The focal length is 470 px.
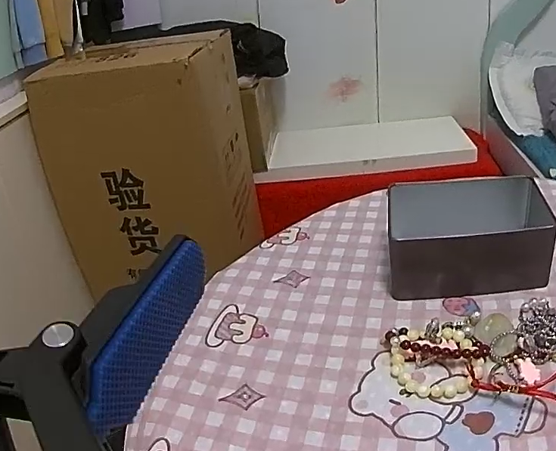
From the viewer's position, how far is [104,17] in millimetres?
1282

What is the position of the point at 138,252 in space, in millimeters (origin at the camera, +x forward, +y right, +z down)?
(1091, -335, 78)

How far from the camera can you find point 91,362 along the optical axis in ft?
0.262

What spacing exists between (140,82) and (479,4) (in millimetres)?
1131

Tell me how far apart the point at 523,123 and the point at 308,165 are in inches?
25.88

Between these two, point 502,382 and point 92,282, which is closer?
point 502,382

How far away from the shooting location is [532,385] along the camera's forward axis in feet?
0.861

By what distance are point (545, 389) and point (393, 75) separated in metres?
1.374

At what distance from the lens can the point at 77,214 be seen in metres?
1.065

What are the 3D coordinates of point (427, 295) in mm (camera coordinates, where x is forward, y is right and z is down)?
(387, 124, 63)

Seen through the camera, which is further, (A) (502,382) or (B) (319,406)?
(B) (319,406)

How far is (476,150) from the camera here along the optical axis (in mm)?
1274

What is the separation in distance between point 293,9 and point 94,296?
3.500 feet

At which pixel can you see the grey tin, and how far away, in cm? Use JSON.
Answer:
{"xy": [468, 239], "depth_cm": 34.9}

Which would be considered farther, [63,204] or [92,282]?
[92,282]

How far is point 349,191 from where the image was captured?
1.337 meters

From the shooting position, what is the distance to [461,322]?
353 millimetres

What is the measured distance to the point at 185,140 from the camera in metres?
0.918
